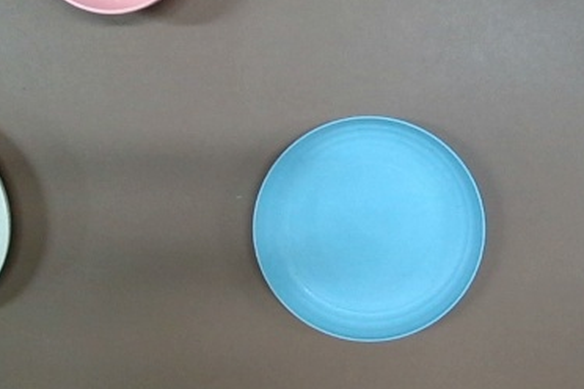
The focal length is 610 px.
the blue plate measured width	20.2 centimetres
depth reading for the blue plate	54.1 centimetres
